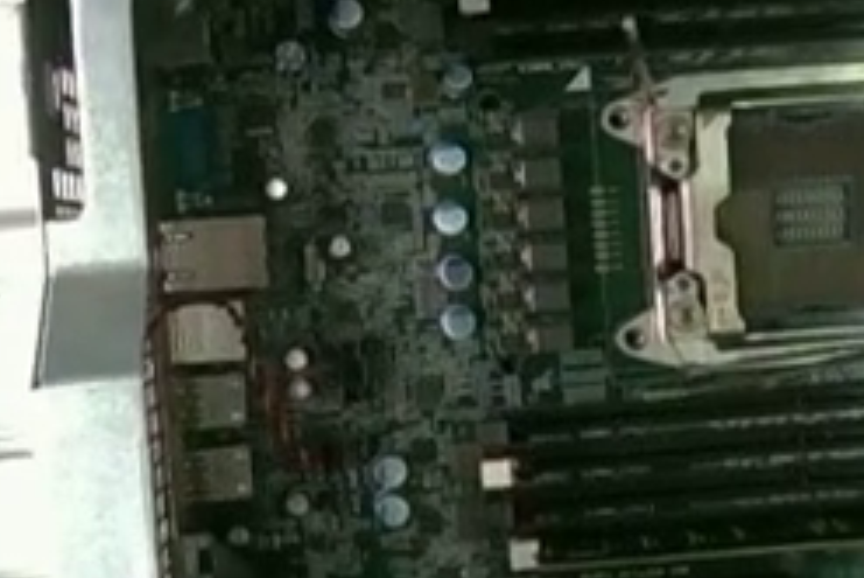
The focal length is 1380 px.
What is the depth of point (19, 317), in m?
0.37
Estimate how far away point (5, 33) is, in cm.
21.5
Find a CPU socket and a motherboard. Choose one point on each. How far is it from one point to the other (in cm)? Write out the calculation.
CPU socket: at (806, 183), depth: about 35.0 cm
Motherboard: at (778, 296), depth: about 35.0 cm
Offset across the image: about 2.9 cm
Depth offset = 35.0 - 35.0 = 0.0 cm
Total distance = sqrt(offset across the image^2 + depth offset^2) = sqrt(2.9^2 + 0.0^2) = 2.9 cm
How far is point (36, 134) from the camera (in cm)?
21.5
